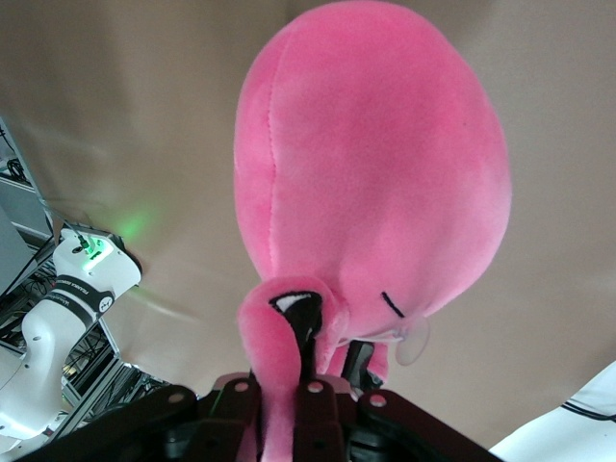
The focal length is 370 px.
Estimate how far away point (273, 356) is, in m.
0.12
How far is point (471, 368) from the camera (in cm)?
73.4
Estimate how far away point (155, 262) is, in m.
0.88
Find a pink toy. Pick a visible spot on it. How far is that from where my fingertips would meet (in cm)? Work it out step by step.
Where the fingertips would meet: at (287, 376), depth: about 16.4 cm
Pink toy: at (372, 187), depth: about 15.3 cm
Ahead = object depth - fingertip depth = 15.3 - 16.4 = -1.1 cm
Right of the fingertips: about 3.6 cm
Down from the fingertips: about -8.2 cm
Straight-line distance = sqrt(ahead^2 + right^2 + down^2) = sqrt((-1.1)^2 + 3.6^2 + (-8.2)^2) = 9.0 cm
